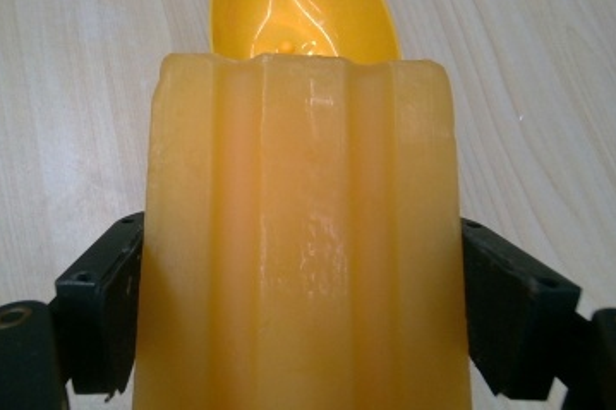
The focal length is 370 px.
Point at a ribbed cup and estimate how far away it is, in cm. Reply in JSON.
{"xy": [302, 239], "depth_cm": 7.4}
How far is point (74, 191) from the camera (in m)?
0.194
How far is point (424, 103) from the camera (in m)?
0.080
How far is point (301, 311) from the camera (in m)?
0.072
